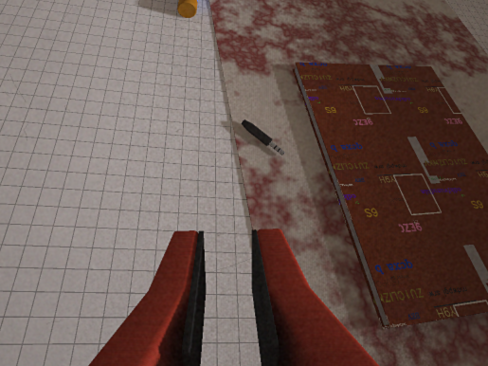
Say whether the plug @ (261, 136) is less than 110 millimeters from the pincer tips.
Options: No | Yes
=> No
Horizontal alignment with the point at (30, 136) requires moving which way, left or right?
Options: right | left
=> left
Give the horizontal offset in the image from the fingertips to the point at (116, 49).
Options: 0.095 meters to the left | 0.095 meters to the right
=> 0.095 meters to the left
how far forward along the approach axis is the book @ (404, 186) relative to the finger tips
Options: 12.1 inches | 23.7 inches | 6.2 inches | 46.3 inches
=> 6.2 inches
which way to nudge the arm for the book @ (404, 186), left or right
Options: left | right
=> right
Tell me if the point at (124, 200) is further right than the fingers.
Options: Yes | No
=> No
